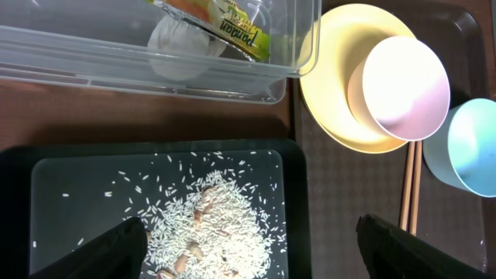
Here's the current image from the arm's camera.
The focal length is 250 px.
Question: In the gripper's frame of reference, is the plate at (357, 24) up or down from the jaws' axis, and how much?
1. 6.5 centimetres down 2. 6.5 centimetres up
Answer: 2.

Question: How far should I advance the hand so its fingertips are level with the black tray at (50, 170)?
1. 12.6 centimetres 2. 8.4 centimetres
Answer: 1.

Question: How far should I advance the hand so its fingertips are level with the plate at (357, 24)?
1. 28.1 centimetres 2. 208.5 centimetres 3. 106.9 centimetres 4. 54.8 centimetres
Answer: 1.

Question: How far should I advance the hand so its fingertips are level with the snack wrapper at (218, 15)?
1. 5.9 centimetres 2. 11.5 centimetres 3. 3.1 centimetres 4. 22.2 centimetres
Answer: 4.

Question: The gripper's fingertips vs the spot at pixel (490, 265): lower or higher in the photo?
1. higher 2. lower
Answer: 1.

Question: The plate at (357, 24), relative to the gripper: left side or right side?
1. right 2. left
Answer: 1.

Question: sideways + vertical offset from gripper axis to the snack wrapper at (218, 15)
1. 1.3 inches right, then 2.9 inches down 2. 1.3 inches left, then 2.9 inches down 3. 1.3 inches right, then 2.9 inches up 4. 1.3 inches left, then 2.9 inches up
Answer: 4.

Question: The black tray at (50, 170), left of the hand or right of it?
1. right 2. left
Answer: 2.

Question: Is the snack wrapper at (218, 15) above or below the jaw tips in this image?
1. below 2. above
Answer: 2.

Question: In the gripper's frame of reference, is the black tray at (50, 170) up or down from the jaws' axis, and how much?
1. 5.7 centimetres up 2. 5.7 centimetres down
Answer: 2.

